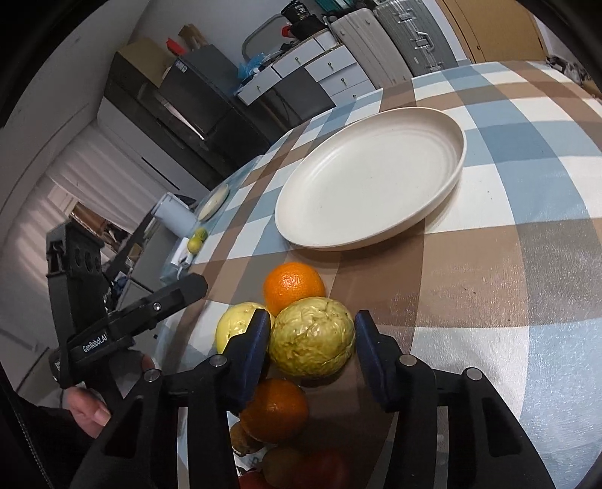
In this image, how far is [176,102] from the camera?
159.2 cm

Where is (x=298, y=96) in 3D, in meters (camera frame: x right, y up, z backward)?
(-0.132, 1.602, -1.835)

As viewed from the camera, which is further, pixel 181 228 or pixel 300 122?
pixel 300 122

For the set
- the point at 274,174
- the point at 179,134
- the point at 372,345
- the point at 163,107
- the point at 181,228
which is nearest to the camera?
the point at 372,345

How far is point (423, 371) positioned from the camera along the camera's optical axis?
2.57 inches

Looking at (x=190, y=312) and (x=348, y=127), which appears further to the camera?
(x=190, y=312)

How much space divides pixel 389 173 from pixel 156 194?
3.712 m

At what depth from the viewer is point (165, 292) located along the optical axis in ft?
0.429

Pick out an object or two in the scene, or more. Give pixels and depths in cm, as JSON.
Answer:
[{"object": "smooth yellow-green fruit", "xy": [237, 324], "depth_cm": 13.8}, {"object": "wrinkled yellow-green fruit", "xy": [312, 342], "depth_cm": 9.9}, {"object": "cream plate", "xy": [373, 177], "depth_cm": 20.7}]

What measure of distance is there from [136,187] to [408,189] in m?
3.752

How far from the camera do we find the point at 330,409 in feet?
0.378

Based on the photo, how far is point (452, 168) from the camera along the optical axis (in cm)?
14.5

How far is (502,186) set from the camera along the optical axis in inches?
4.63

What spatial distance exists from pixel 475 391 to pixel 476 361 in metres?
0.042

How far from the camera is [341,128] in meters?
0.347

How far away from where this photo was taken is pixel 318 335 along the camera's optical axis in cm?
10.0

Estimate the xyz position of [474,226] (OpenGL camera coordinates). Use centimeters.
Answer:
(10.5, 2.2, -12.1)

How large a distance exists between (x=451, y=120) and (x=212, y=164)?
9.132 ft
